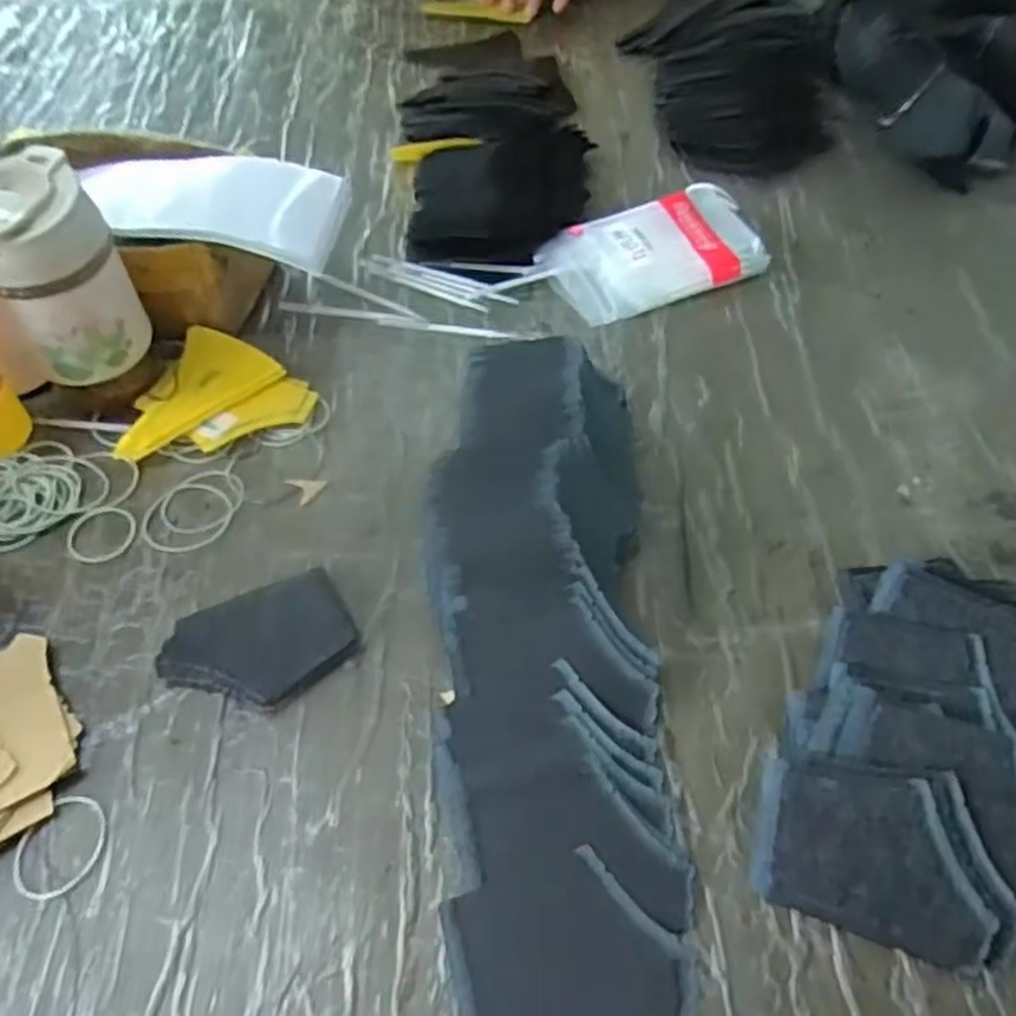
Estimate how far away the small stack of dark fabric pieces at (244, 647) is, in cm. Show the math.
Edge pixels: (158, 677), (345, 604)
Actual size ≈ 11.3 cm
Size in pixels = sqrt((345 - 158)^2 + (677 - 604)^2) = 201 px
Focal length ≈ 830 px
Distance from the camera = focal length * actual size / size in pixels = 830 * 11.3 / 201 = 46.7 cm
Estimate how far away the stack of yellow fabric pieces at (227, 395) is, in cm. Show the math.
Edge pixels: (136, 401), (316, 401)
Actual size ≈ 12.6 cm
Size in pixels = 316 - 136 = 180 px
Distance from the camera = focal length * actual size / size in pixels = 830 * 12.6 / 180 = 58.1 cm
